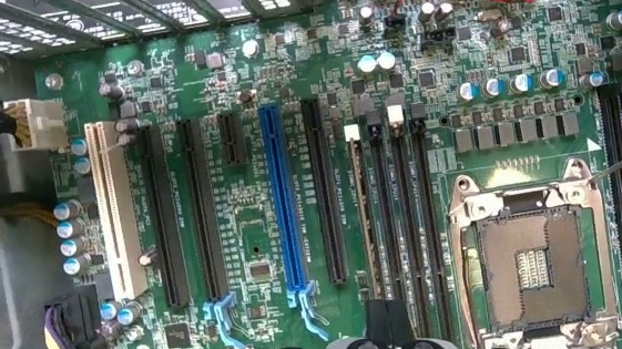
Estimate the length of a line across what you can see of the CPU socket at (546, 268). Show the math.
True size ≈ 7.8 cm
Edge pixels: (456, 280), (610, 260)
Size in the image = √((610 − 456)² + (280 − 260)²) = 155 px
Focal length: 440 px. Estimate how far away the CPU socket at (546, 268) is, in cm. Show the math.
Depth = focal length × true size / size in the image = 440 × 7.8 / 155 = 22.1 cm
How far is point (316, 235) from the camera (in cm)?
22.0
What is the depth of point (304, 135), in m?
0.219
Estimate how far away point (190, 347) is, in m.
0.223
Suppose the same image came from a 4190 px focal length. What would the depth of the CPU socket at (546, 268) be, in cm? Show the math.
Depth = focal length × true size / size in the image = 4190 × 7.8 / 155 = 210.9 cm
